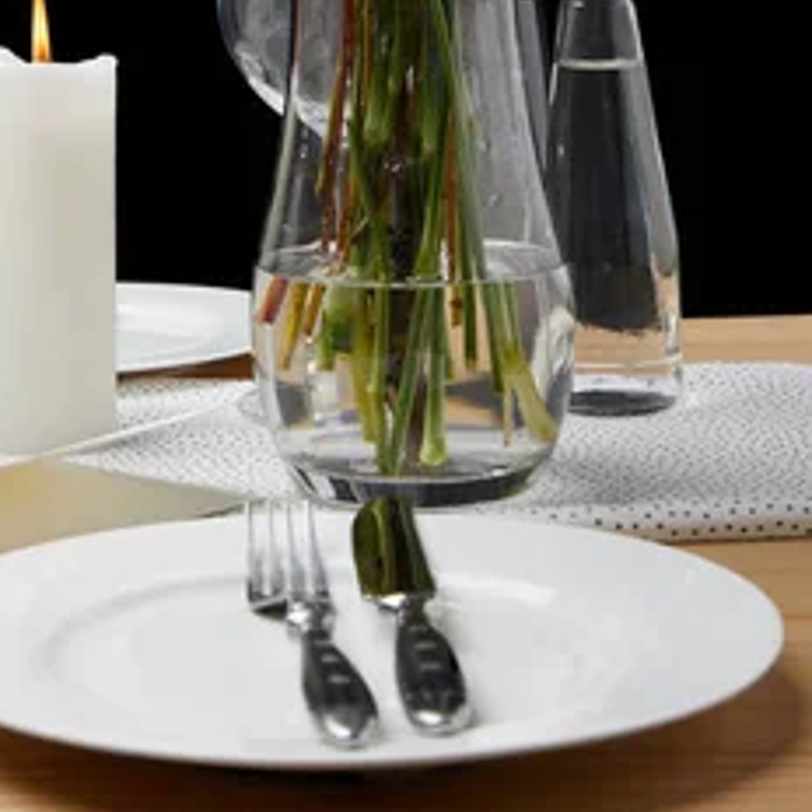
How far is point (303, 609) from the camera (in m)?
1.75
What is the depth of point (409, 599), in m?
1.73
